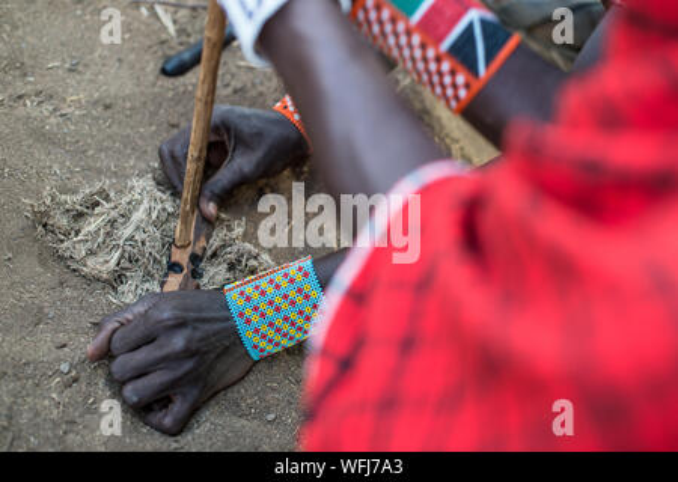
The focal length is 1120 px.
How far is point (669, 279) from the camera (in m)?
0.458
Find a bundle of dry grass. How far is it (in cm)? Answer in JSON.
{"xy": [136, 237], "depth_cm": 85.0}
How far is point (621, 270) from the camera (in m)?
0.458
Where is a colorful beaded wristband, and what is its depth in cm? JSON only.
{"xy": [274, 308], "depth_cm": 78.4}
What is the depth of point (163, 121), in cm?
97.1
